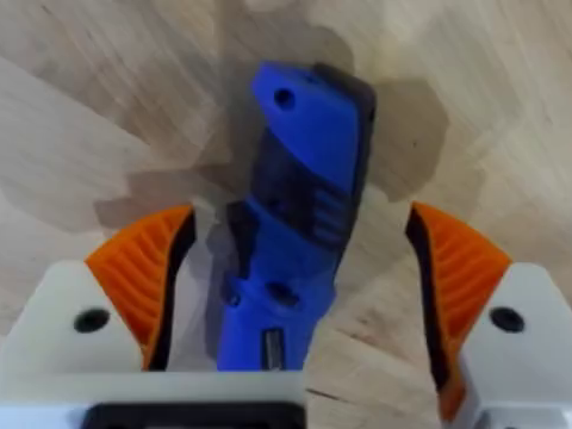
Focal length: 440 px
Q1. At what distance from the camera does the spot at pixel (26, 17) appear?
A1. About 143 millimetres

Q2. How far away from the viewer does the screwdriver near (308, 143) sit?
A2. About 149 millimetres

Q3. What is the depth value of the spot at pixel (103, 142)?
A3. About 174 millimetres

Q4. I need to know which of the spot at pixel (397, 356) and the spot at pixel (490, 39) is farther from the camera.
A4. The spot at pixel (397, 356)

Q5. Which is the more faraway one, the spot at pixel (340, 163) or the spot at pixel (418, 135)?
A5. The spot at pixel (418, 135)

